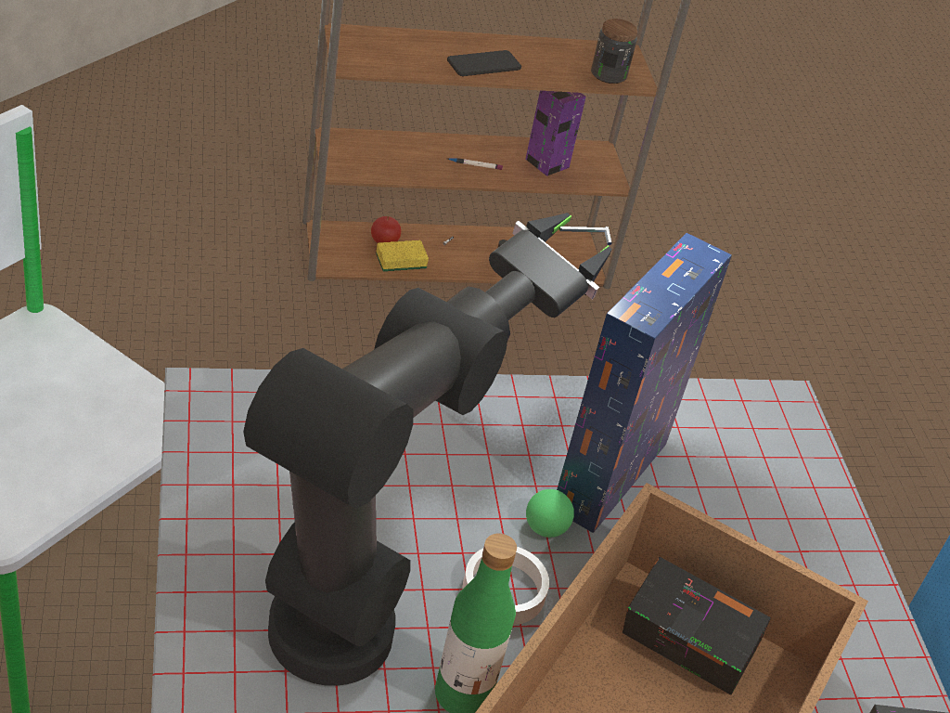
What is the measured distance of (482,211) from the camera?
3.582 m

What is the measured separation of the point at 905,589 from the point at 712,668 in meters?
1.522

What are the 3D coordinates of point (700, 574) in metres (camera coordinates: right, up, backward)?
(0.248, -0.239, -1.545)

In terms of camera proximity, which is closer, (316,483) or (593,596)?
(316,483)

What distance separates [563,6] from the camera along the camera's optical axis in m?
4.467

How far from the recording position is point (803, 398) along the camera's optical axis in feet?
6.099

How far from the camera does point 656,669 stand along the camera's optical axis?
149.2 centimetres

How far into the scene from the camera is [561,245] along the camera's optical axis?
3513 mm

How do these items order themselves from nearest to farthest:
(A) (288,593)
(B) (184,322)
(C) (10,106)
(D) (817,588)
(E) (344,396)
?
(E) (344,396)
(A) (288,593)
(D) (817,588)
(B) (184,322)
(C) (10,106)

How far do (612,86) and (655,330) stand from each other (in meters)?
1.724

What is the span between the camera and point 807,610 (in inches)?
58.65

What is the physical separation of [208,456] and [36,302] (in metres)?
0.884

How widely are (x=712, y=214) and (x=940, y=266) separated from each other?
0.613 metres

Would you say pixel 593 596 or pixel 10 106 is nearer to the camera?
pixel 593 596

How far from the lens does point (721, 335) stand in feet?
11.011

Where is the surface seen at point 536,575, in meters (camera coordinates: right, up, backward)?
(0.068, -0.241, -1.549)

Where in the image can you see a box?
(640, 377)

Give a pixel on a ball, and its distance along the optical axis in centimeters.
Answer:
(549,512), 157.4 centimeters

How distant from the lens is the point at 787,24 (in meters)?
4.609
